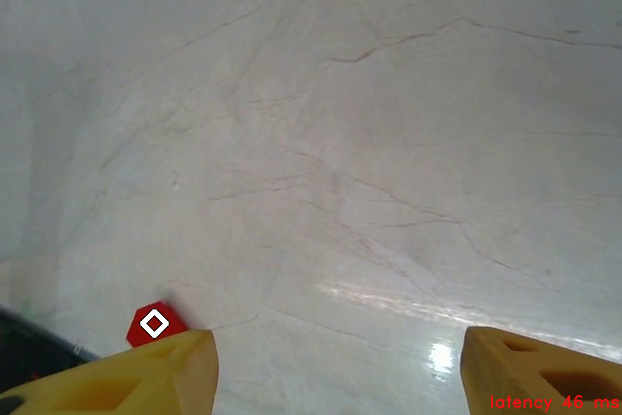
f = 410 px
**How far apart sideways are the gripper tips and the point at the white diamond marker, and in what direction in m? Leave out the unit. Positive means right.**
-0.123

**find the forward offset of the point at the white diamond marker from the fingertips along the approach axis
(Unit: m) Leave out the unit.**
0.146

